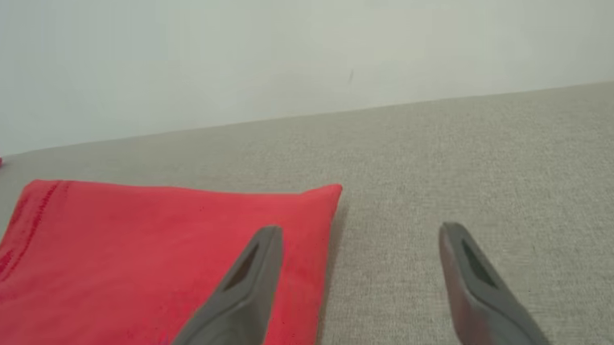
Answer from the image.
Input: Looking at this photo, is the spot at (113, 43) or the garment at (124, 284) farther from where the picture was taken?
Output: It would be the spot at (113, 43).
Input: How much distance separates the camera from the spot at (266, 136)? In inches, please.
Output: The depth is 16.5 in.
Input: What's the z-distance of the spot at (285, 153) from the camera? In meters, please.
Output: Maybe 0.368 m.
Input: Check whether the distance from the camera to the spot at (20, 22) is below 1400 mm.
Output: Yes
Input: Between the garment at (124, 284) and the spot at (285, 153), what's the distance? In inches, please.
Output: It's about 7.4 in.
